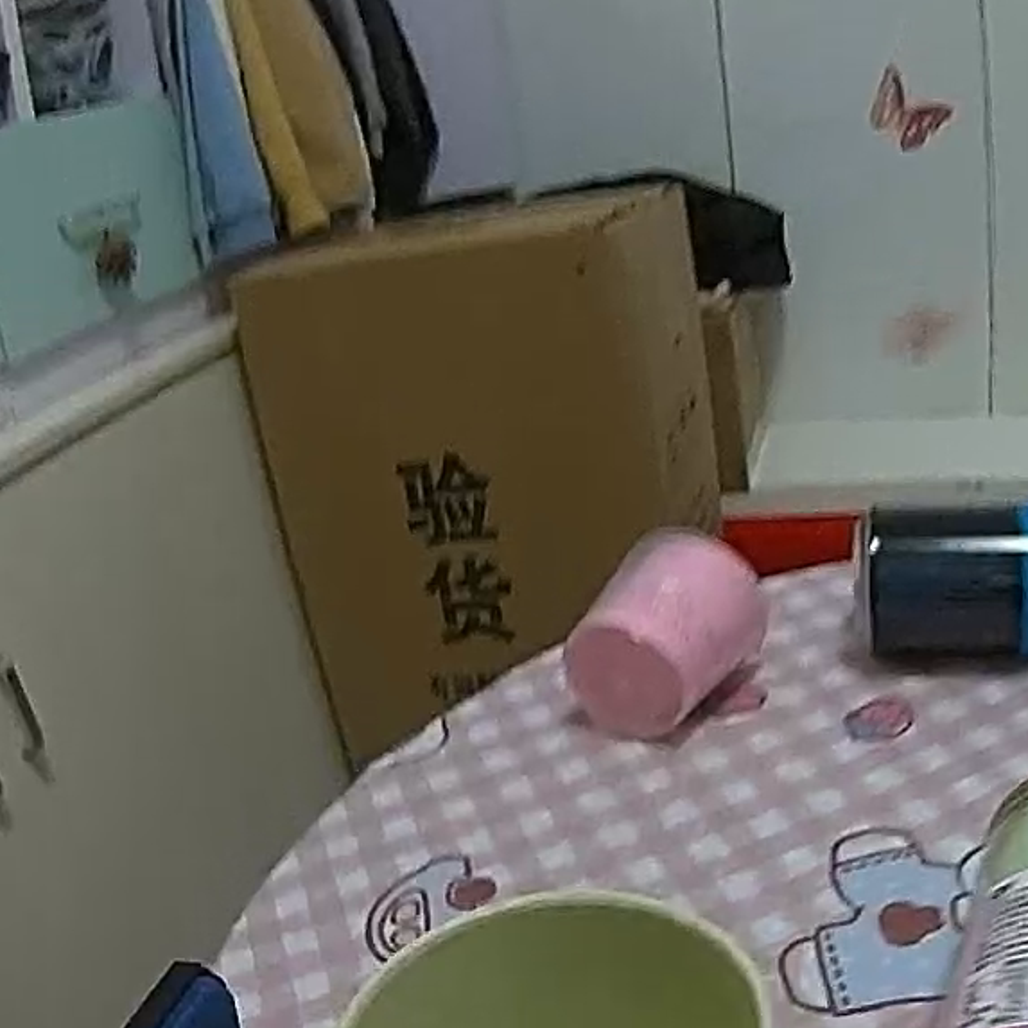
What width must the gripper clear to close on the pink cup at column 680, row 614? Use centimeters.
6 centimeters or so.
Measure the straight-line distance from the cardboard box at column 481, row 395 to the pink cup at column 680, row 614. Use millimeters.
It's about 726 millimeters.
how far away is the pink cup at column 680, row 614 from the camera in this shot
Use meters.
Estimated at 0.44 meters.
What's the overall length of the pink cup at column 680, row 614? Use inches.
It's 4 inches long.
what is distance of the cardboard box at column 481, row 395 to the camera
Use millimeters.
The camera is 1094 millimeters from the cardboard box at column 481, row 395.
